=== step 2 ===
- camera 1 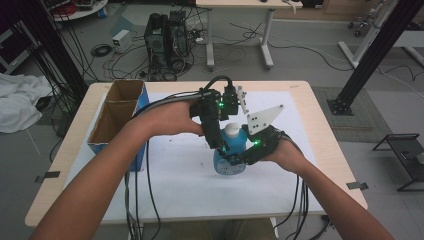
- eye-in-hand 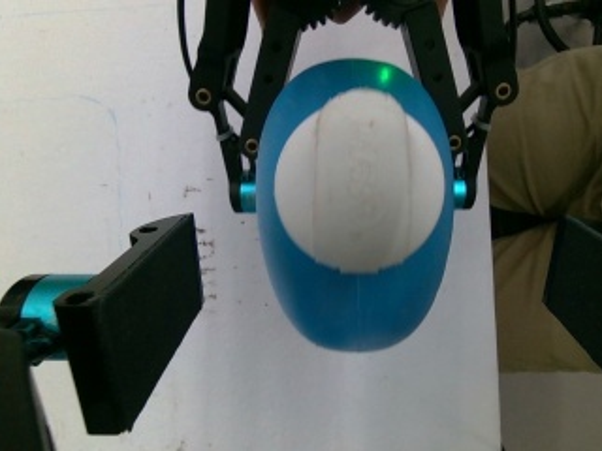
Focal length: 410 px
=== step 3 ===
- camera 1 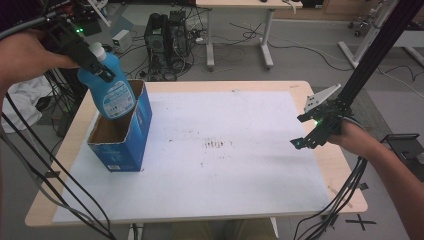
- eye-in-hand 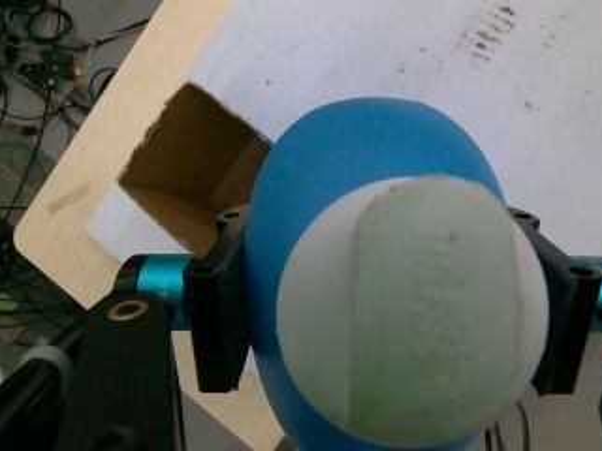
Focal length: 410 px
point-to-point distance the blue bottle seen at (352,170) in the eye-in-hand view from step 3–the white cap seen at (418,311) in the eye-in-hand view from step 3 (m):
0.032
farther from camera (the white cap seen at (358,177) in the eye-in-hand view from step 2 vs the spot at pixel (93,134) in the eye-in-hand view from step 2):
spot at pixel (93,134) in the eye-in-hand view from step 2
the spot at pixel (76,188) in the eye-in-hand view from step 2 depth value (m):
0.347
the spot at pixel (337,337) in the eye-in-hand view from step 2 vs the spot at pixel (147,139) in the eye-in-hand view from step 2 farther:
spot at pixel (147,139) in the eye-in-hand view from step 2
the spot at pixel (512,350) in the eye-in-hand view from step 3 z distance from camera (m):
0.059
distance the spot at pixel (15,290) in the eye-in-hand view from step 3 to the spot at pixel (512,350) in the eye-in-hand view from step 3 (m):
1.495
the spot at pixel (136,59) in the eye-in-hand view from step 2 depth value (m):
0.344
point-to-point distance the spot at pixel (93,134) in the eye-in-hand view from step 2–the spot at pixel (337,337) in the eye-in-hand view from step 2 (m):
0.318
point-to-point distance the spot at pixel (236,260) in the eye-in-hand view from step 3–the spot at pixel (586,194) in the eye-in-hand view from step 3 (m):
0.417
